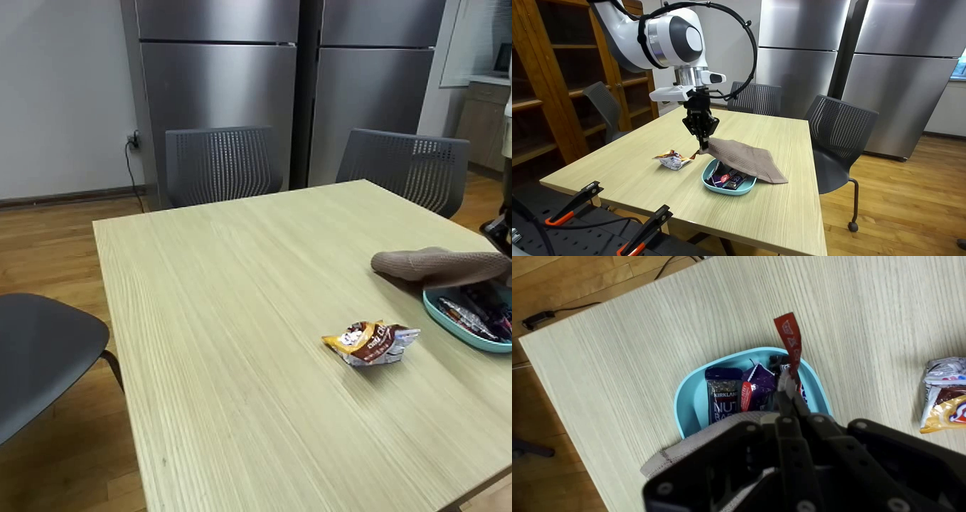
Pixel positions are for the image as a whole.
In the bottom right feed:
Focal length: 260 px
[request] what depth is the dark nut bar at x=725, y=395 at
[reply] 32.2 cm
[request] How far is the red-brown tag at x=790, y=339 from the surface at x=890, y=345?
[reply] 18.1 cm
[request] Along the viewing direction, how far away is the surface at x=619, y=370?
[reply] 37.0 cm
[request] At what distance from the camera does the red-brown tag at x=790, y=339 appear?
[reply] 17.2 cm
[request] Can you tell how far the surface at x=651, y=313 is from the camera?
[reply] 33.5 cm
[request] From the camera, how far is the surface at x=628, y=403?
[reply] 38.2 cm
